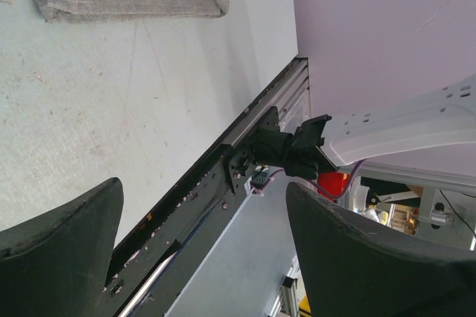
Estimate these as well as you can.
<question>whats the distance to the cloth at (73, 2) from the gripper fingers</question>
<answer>Close to 20.8 centimeters.</answer>
